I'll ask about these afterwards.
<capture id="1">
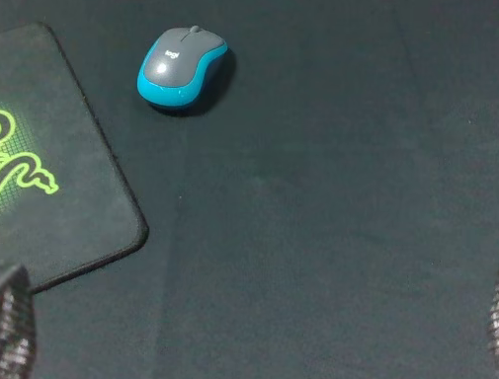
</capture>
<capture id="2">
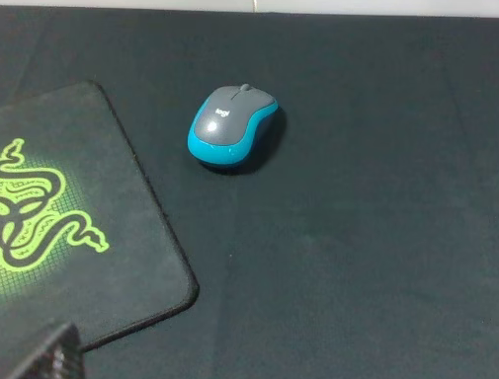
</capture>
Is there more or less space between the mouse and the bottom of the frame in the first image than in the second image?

more

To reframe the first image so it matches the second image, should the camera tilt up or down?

up

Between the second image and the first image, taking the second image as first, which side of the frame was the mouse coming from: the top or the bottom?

the bottom

